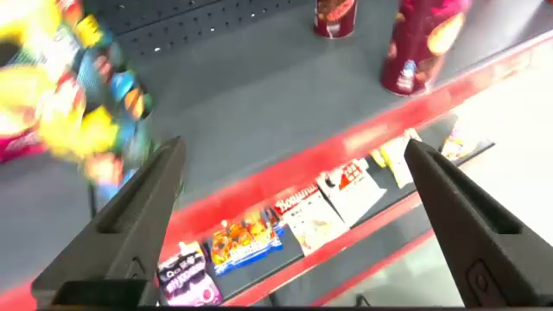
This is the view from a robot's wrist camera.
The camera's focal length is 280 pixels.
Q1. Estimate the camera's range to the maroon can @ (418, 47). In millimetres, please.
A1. 308 millimeters

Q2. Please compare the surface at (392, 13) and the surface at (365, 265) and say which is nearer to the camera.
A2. the surface at (392, 13)

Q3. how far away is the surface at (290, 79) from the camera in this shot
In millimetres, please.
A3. 391 millimeters

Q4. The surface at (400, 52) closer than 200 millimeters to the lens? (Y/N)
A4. N

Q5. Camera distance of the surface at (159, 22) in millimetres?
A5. 436 millimeters

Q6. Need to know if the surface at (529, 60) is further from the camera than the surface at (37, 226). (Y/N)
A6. Y

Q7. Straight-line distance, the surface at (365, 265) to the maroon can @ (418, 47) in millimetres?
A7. 887 millimeters

